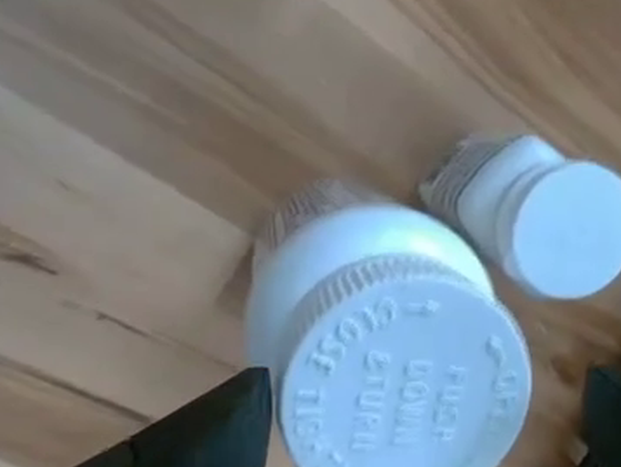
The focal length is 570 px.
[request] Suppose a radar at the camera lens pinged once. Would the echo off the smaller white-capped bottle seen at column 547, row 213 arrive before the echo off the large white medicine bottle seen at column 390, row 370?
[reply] no
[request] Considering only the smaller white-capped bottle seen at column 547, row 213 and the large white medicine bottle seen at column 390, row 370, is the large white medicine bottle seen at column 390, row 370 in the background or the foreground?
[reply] the foreground
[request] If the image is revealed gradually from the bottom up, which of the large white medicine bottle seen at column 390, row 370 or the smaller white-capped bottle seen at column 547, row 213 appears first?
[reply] the large white medicine bottle
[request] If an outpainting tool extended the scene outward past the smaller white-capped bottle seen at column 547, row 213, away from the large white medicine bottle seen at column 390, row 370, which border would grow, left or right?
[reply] right
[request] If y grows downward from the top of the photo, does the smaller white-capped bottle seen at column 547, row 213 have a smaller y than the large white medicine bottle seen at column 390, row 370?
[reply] yes
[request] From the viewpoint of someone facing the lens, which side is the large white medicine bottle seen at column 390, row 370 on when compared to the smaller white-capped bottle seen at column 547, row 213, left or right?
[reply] right
